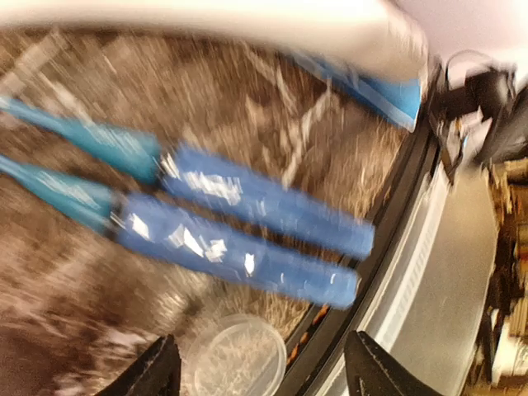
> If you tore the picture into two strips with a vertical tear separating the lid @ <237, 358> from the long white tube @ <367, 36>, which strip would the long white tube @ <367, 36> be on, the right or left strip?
right
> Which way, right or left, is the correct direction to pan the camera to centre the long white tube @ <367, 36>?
right
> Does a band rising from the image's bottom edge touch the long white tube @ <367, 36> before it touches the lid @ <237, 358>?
no
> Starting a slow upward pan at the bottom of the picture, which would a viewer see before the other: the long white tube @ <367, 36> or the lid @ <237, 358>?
the lid
